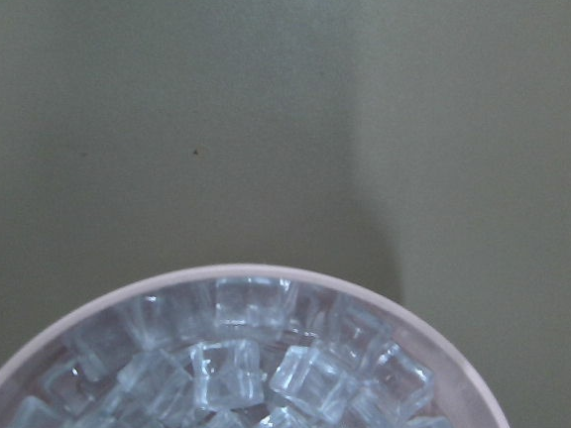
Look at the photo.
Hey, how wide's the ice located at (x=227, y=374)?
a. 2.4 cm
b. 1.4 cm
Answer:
a
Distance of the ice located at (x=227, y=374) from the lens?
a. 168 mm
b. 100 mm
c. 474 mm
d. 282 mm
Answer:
a
